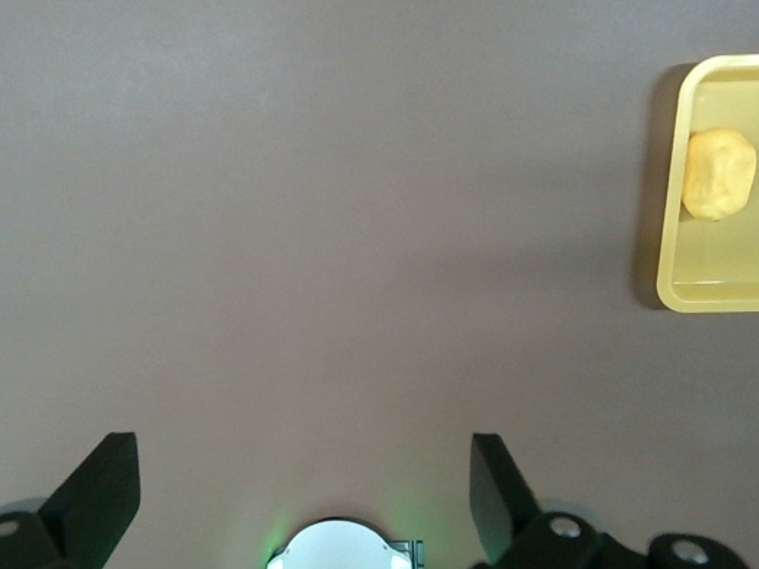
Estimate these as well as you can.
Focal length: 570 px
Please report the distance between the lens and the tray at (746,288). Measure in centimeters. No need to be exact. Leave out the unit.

61

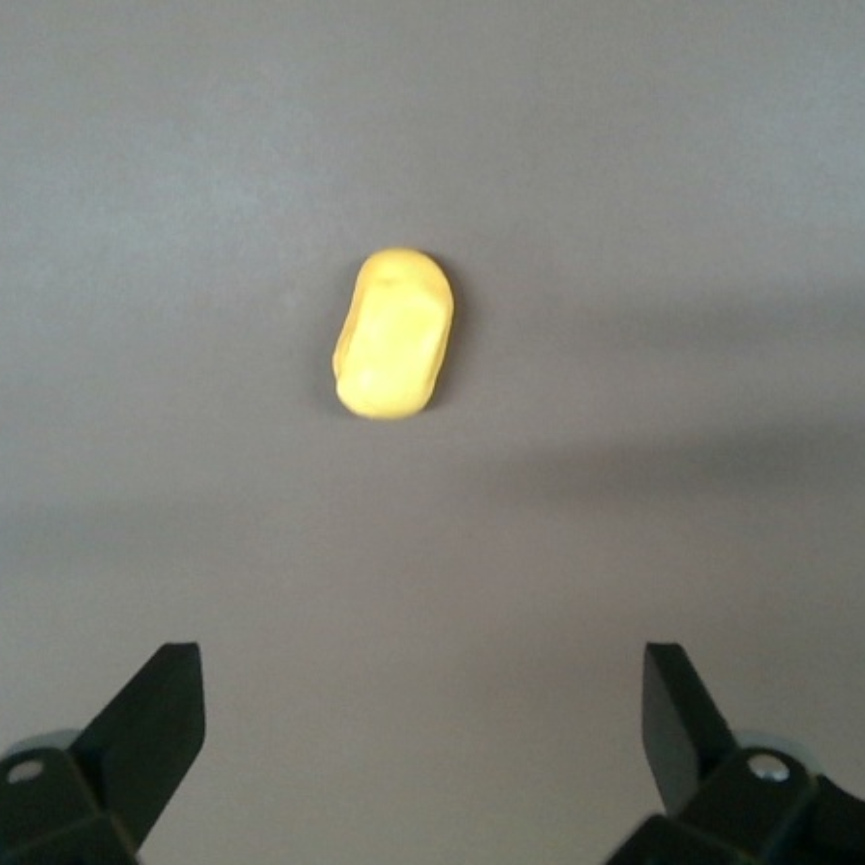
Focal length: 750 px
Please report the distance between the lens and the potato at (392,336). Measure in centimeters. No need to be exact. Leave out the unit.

39

